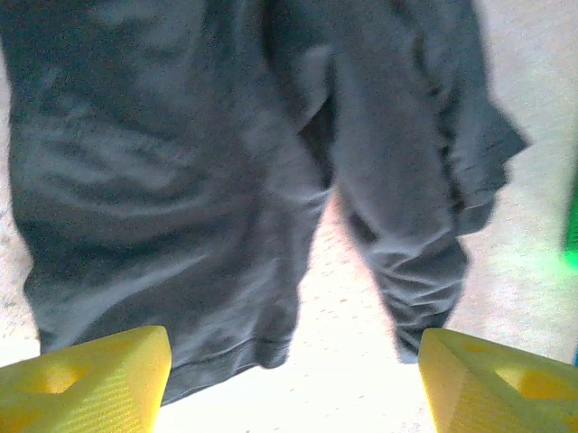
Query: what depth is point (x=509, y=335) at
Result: Estimated at 19.0 in.
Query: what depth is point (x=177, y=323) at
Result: Estimated at 10.0 in.
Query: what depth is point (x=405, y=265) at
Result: Estimated at 11.8 in.
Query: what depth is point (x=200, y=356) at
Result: Estimated at 10.4 in.
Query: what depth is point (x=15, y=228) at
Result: Estimated at 7.9 in.
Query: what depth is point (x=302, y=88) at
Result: Estimated at 9.3 in.
